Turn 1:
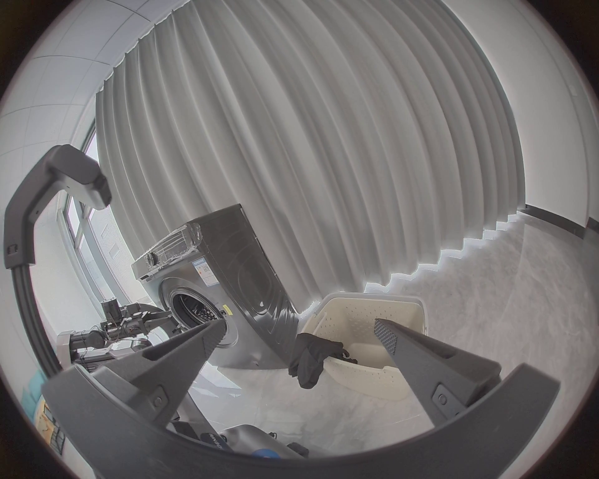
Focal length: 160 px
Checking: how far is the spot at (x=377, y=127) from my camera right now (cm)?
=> Around 67.1 cm.
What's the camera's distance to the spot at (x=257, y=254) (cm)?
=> Around 84.3 cm.
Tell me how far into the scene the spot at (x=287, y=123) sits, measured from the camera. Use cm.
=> Around 71.1 cm.
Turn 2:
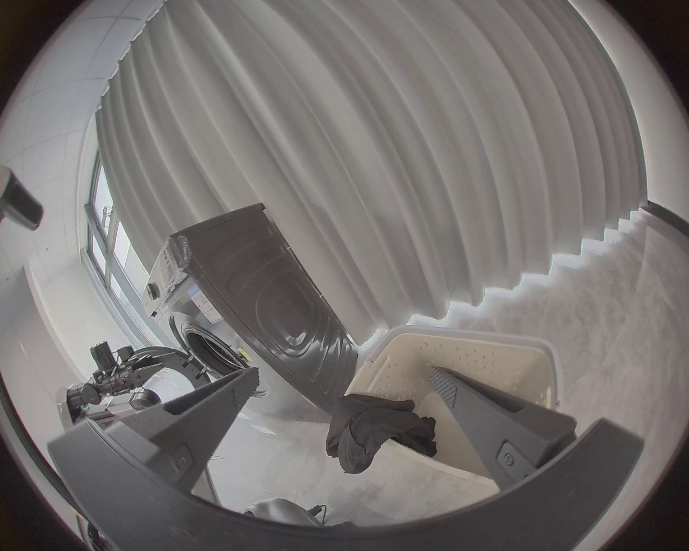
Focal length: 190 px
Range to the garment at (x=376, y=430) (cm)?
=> Around 25.7 cm.
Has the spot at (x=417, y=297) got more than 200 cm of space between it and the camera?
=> No.
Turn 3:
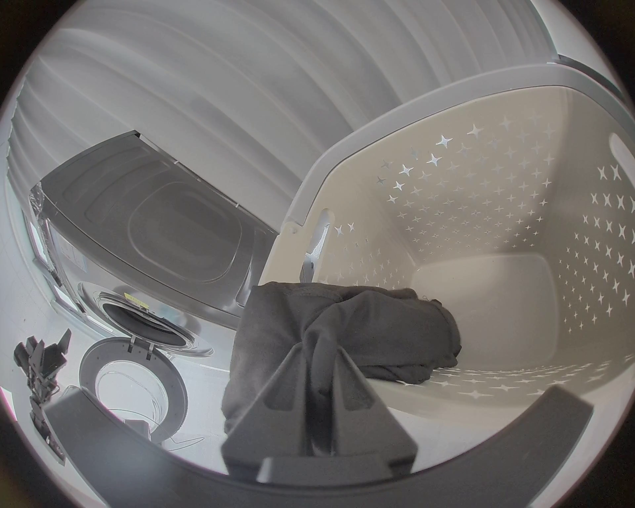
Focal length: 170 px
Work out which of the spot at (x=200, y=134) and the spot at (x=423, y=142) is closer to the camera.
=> The spot at (x=423, y=142).
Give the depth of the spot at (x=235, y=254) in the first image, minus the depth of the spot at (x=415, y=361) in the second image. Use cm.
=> 17.5 cm.
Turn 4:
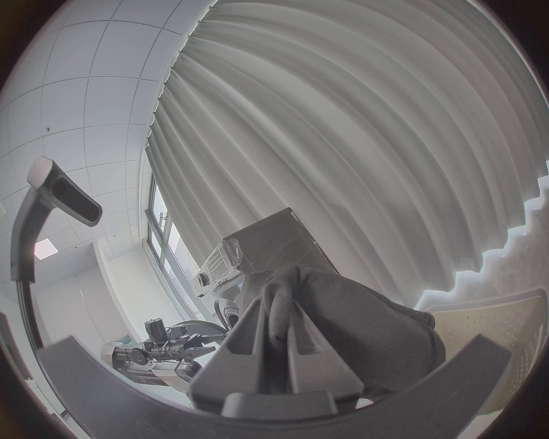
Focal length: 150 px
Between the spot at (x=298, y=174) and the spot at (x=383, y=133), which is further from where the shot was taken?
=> The spot at (x=298, y=174).
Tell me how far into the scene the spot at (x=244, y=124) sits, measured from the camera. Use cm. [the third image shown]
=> Around 39.5 cm.
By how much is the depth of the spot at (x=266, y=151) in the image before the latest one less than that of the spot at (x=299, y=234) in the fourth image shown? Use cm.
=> 17.7 cm.
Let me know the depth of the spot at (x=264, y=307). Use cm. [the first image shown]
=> Around 72.1 cm.
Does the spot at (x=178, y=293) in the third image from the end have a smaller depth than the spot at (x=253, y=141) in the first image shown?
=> Yes.
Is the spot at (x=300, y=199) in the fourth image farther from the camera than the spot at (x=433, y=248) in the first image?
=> No.
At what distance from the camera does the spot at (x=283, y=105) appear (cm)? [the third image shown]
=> Around 43.6 cm.
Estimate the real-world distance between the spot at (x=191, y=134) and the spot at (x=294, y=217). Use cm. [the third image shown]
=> Around 54.7 cm.
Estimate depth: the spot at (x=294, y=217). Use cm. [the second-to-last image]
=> Around 20.0 cm.
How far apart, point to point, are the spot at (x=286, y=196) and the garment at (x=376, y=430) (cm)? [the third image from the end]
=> Around 77.4 cm.
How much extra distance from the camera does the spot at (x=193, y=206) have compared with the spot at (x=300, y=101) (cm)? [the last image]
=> Around 61.9 cm.
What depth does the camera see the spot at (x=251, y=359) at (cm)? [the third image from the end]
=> Around 46.7 cm.
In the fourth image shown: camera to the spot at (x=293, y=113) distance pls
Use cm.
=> Around 62.7 cm.
